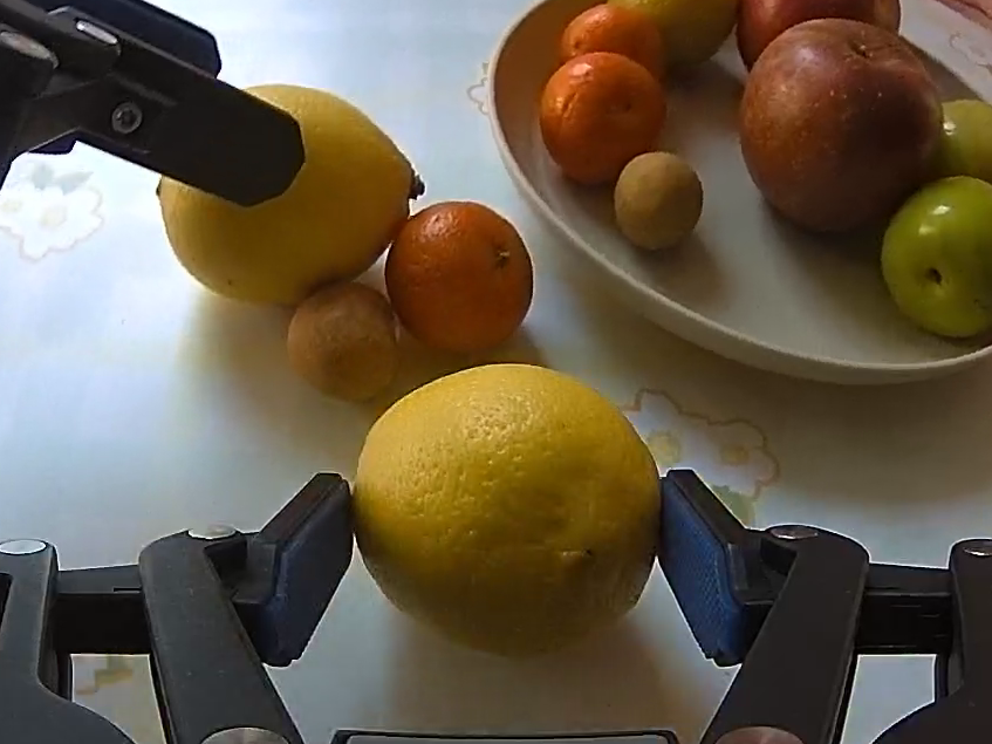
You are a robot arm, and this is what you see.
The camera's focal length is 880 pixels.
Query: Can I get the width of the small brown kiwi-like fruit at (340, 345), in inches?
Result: Approximately 1.0 inches
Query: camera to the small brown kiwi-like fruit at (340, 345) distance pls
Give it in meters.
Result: Approximately 0.196 meters
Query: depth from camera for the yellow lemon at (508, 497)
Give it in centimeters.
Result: Approximately 12.1 centimeters
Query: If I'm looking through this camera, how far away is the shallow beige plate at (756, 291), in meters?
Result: Approximately 0.243 meters
